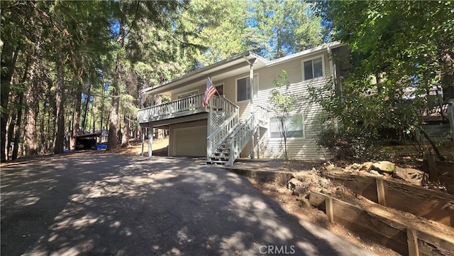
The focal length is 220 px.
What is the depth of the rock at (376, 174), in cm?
480.5
